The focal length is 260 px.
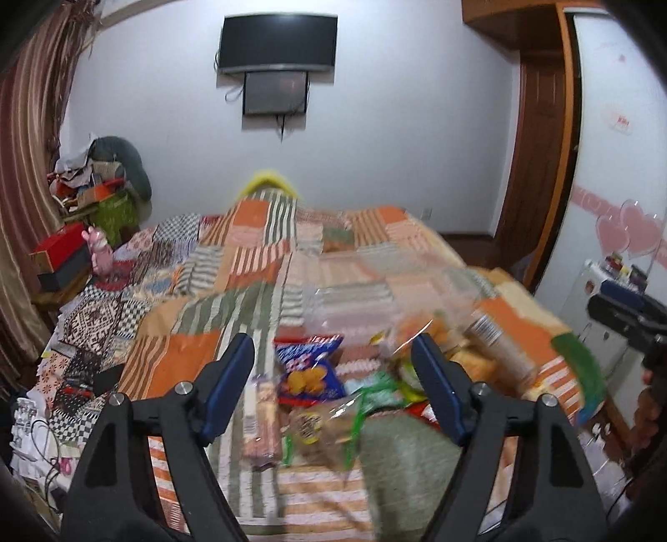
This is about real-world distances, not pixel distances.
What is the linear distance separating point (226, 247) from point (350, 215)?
483 mm

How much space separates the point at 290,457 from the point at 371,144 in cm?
179.6

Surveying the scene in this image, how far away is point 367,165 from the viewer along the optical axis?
1.701 meters

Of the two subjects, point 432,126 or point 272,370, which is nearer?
point 272,370

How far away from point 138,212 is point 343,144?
1565 mm

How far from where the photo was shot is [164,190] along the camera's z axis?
1.431m

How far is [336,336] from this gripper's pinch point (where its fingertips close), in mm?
195

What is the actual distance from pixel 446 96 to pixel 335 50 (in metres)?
0.915

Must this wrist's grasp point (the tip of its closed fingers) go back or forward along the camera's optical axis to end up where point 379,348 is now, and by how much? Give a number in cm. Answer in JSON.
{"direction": "forward", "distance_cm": 15.9}

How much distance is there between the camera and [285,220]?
33.42 inches

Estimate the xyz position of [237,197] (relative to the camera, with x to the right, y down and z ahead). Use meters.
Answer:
(-0.658, -0.491, 1.611)

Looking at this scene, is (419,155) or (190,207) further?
(419,155)

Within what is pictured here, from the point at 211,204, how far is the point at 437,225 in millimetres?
1829

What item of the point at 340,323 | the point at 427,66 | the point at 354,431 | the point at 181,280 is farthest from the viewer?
the point at 427,66

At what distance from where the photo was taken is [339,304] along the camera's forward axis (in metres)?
0.431

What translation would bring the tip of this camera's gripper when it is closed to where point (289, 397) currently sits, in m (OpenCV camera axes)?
(-0.050, 0.109, 0.130)

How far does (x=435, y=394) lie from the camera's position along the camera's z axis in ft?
0.267

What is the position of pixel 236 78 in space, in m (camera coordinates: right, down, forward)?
(-0.618, -1.199, 1.190)

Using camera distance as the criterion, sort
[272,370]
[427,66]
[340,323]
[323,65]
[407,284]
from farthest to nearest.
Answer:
[427,66] → [323,65] → [407,284] → [340,323] → [272,370]

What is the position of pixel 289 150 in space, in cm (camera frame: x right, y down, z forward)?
(-29.4, -77.6, 153.2)

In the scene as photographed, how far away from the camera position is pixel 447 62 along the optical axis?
4.394 feet

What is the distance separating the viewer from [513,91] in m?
1.496

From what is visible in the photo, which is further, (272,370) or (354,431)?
(272,370)

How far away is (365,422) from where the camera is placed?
0.772ft

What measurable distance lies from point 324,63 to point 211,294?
1.527 meters

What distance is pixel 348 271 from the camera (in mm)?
550

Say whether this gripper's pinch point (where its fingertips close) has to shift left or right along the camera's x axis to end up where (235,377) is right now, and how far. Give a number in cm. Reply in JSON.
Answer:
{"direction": "left", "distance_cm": 3.7}
